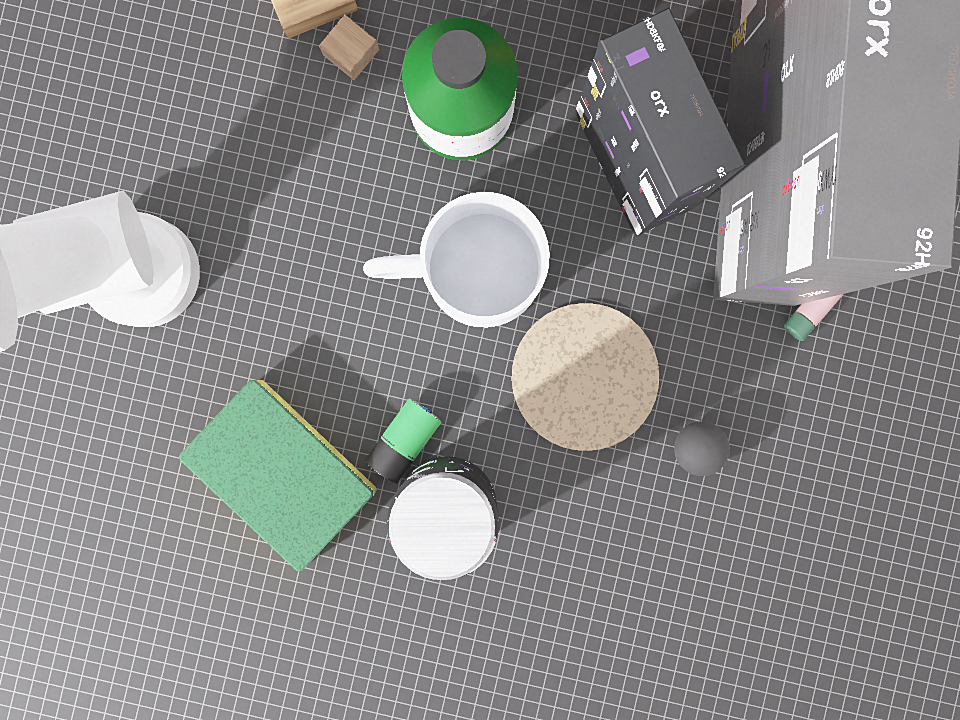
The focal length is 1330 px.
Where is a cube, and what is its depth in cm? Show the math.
Pixel: (349, 47)
Endpoints: (331, 32), (368, 62)
Apparent span = √((368 − 331)² + (62 − 32)²) = 48 px
Actual span ≈ 3.0 cm
Distance = focal length × actual span ÷ apparent span = 1330 × 3.0 ÷ 48 = 83.1 cm
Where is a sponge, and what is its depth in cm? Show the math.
Pixel: (277, 473)
Endpoints: (216, 415), (338, 531)
Apparent span = √((338 − 216)² + (531 − 415)²) = 168 px
Actual span ≈ 10.6 cm
Distance = focal length × actual span ÷ apparent span = 1330 × 10.6 ÷ 168 = 83.9 cm
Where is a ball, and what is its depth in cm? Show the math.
Pixel: (701, 448)
Endpoints: (682, 429), (720, 467)
Apparent span = √((720 − 682)² + (467 − 429)²) = 54 px
Actual span ≈ 3.4 cm
Distance = focal length × actual span ÷ apparent span = 1330 × 3.4 ÷ 54 = 83.7 cm
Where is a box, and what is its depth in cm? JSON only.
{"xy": [655, 123], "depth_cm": 68.6}
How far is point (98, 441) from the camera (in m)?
0.869
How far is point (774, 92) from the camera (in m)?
0.724
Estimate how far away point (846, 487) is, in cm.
86.9
